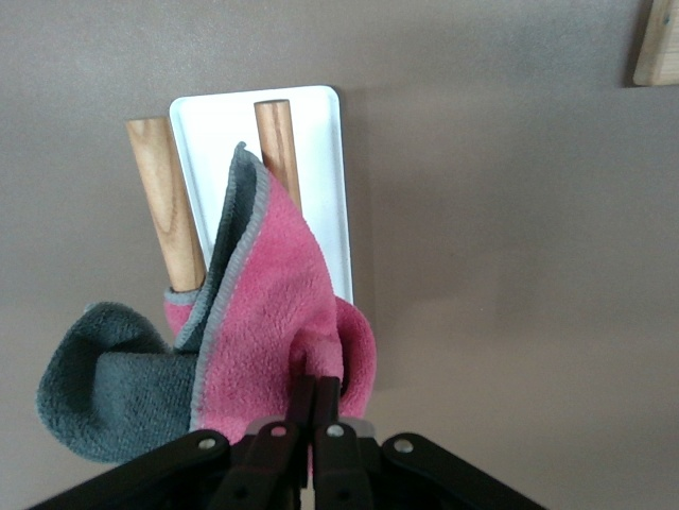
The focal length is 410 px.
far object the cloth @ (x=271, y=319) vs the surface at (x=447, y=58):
surface at (x=447, y=58)
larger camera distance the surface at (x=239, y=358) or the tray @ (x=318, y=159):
tray @ (x=318, y=159)
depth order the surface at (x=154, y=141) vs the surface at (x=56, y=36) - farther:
surface at (x=56, y=36)
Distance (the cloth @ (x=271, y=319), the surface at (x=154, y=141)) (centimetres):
7.7
